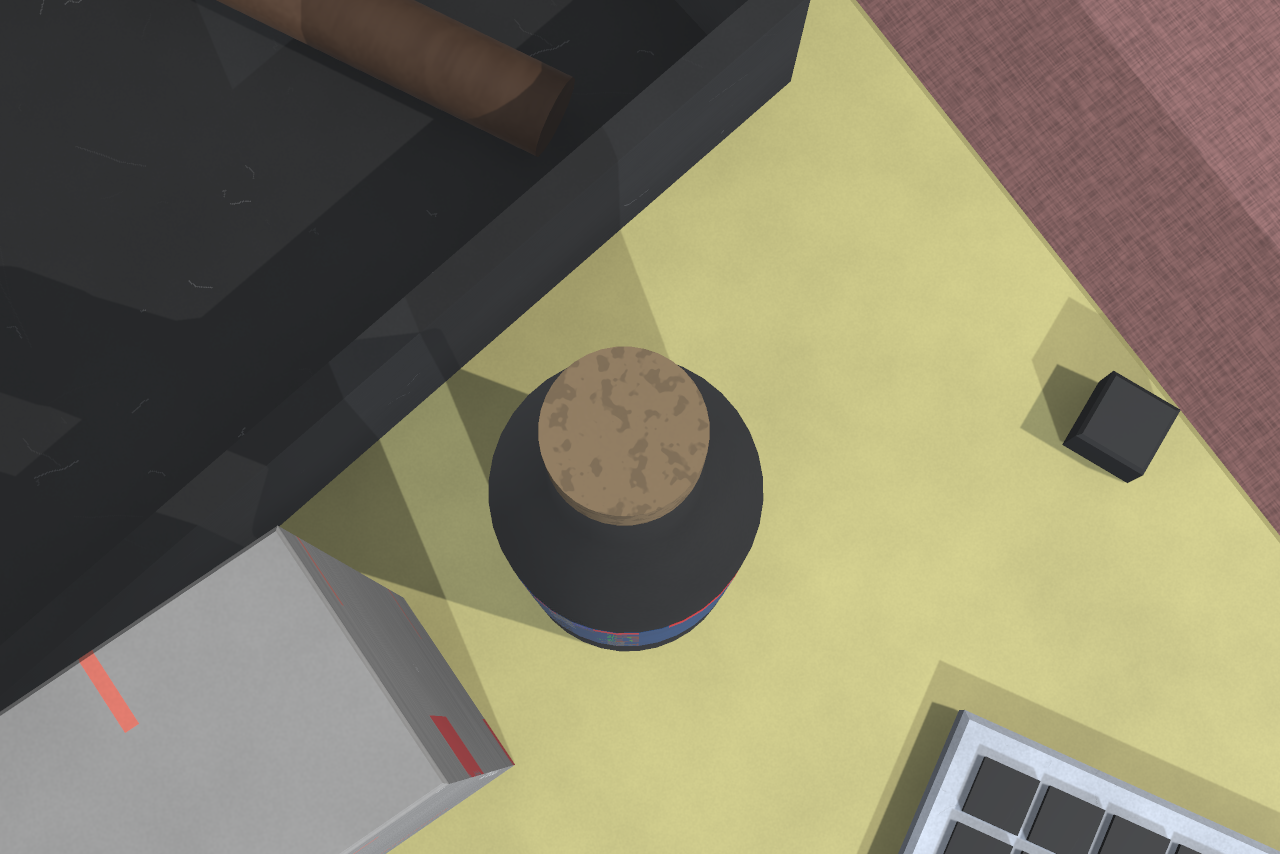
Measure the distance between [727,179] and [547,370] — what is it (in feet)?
0.25

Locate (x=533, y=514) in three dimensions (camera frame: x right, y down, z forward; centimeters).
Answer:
(-2.2, 1.8, 43.7)

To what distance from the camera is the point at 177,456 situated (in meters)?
0.60

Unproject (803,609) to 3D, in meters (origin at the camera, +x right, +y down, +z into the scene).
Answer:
(0.046, 0.051, 0.598)

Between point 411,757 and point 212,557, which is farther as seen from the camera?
point 212,557

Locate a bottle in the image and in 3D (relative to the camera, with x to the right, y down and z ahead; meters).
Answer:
(626, 497), at (-0.002, 0.012, 0.370)

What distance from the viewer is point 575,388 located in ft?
1.22

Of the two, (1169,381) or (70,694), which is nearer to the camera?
(70,694)

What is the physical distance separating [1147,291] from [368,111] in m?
1.03

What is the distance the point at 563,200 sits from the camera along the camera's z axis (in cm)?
53.8

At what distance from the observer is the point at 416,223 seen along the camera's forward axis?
0.61m

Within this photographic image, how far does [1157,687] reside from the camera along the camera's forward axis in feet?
1.95

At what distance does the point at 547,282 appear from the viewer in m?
0.60

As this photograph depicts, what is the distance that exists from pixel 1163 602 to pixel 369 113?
0.871 ft

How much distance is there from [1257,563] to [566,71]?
0.793ft

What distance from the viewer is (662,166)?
0.58 meters

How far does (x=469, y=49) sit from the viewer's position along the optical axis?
1.942ft

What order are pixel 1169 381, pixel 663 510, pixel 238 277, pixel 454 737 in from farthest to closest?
pixel 1169 381, pixel 238 277, pixel 454 737, pixel 663 510
